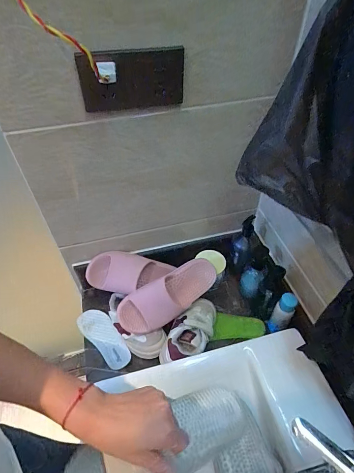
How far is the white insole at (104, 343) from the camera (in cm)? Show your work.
Edge pixels: (84, 311), (126, 365)
Real span across the view: about 16.7 cm
Span in pixels = sqrt((126 - 84)^2 + (365 - 311)^2) = 68 px
Focal length: about 290 px
Distance from the camera = focal length * real span / span in pixels = 290 * 16.7 / 68 = 71.2 cm
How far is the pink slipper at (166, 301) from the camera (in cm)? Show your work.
Edge pixels: (119, 324), (216, 272)
Real span across the view: about 25.8 cm
Span in pixels = sqrt((216 - 119)^2 + (324 - 272)^2) = 110 px
Distance from the camera = focal length * real span / span in pixels = 290 * 25.8 / 110 = 68.0 cm
